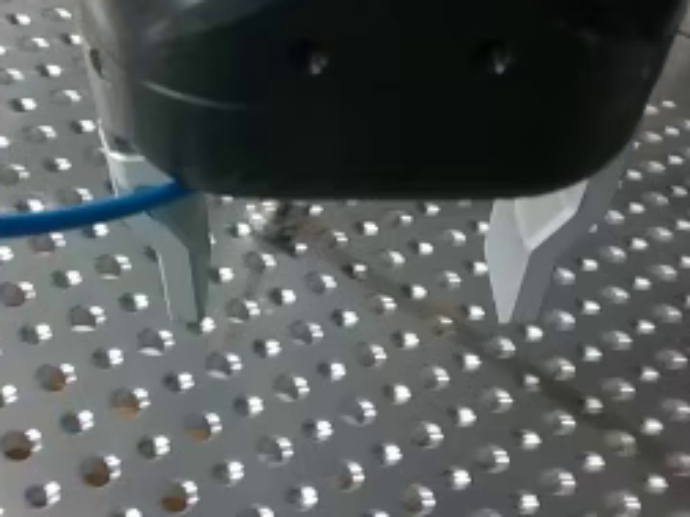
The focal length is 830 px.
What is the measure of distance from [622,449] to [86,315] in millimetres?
160

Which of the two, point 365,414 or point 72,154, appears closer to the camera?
point 365,414

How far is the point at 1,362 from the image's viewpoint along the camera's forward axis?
207 mm

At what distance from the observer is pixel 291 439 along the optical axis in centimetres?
21.9

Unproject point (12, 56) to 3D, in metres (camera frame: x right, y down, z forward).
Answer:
(-0.113, -0.069, 0.277)

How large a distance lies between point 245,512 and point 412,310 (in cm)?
8.7

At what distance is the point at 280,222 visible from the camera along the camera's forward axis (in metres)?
0.263

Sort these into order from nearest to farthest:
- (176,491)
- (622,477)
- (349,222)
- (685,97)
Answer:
(176,491), (622,477), (349,222), (685,97)

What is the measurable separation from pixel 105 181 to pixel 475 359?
126 mm

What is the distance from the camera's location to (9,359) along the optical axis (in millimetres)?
208

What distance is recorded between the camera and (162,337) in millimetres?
227

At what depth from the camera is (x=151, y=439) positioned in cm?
20.7

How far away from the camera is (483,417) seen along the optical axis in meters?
0.244

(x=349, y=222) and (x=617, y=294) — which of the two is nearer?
(x=349, y=222)

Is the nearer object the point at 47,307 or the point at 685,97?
the point at 47,307

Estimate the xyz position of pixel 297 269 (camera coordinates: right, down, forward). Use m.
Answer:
(-0.015, 0.003, 0.257)

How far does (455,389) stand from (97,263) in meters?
0.111

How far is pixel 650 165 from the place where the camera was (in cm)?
35.4

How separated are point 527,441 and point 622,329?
0.217ft

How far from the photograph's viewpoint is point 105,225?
0.245 metres

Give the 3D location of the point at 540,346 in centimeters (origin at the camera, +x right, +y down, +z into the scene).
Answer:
(6.2, 2.8, 26.9)

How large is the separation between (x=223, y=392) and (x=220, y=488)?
0.089ft

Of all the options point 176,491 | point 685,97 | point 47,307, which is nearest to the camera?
point 176,491
